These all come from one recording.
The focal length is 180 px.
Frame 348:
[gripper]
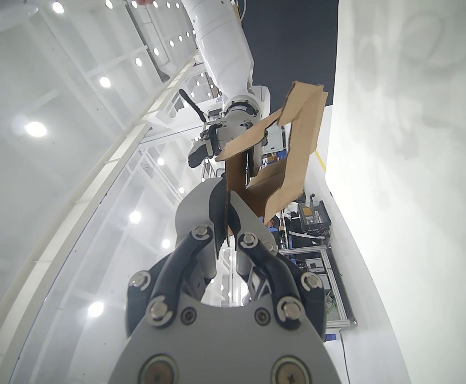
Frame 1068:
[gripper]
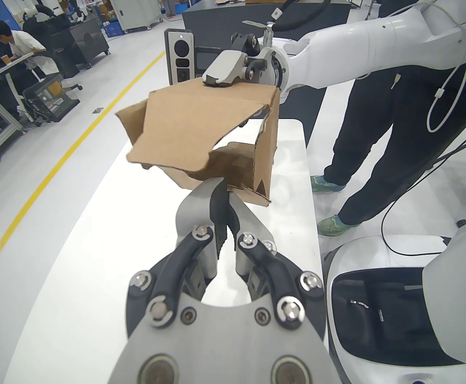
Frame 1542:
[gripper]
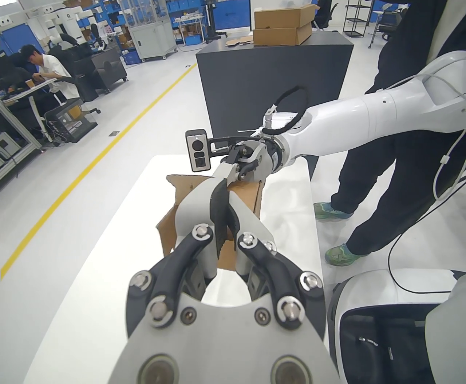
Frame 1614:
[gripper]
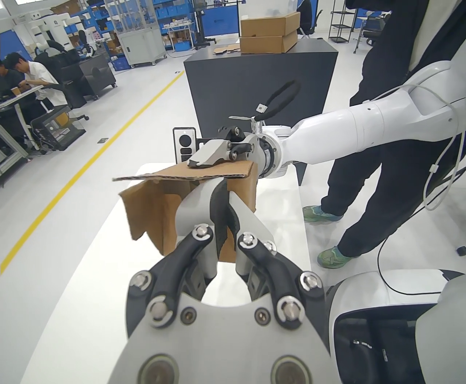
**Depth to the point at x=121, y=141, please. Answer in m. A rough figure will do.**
2.2m.

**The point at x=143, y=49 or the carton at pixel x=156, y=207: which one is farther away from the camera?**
The point at x=143, y=49.

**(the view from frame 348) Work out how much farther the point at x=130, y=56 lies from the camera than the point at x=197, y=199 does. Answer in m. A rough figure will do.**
5.3m.

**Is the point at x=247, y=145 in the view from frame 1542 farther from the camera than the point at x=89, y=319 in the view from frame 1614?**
Nope.

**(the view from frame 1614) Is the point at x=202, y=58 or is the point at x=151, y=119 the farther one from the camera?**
The point at x=151, y=119.

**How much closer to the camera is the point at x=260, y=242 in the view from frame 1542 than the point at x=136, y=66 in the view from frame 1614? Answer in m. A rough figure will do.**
4.7m.

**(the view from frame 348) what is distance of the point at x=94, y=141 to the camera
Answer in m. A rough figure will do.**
4.7m.

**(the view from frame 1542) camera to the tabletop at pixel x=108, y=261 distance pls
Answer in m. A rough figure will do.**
0.4m.

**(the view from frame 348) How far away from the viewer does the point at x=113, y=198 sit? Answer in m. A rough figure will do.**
4.5m.

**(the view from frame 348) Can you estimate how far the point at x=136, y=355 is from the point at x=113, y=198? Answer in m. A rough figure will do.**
5.4m.

